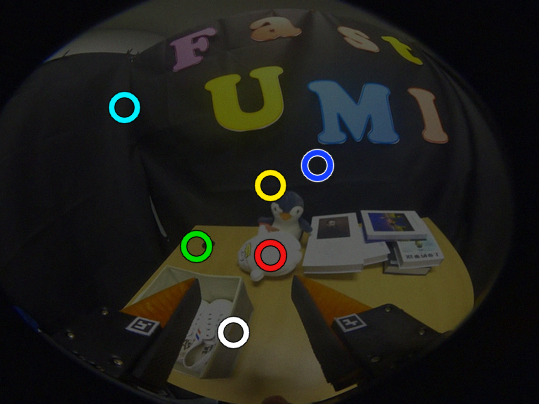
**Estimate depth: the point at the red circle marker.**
It's 0.480 m away.

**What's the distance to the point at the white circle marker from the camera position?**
The point at the white circle marker sits about 0.250 m away.

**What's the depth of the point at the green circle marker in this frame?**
Maybe 0.708 m.

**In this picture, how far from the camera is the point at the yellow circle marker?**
The depth is 0.786 m.

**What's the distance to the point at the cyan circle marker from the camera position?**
I'd say 0.605 m.

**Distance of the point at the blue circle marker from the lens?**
It's about 0.710 m away.

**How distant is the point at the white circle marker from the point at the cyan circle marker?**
Close to 1.150 m.

